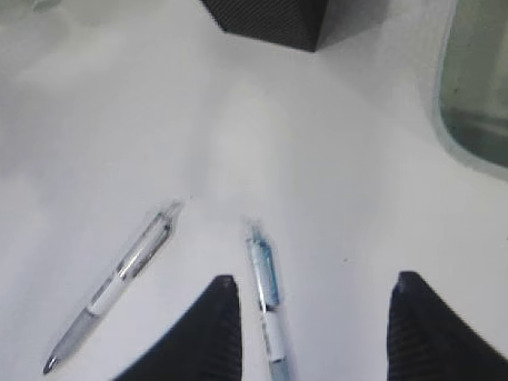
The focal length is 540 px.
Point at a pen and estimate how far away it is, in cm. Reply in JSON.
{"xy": [160, 228], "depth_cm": 39.0}
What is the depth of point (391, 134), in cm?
38.4
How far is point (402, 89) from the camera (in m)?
0.387
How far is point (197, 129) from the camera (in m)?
0.400
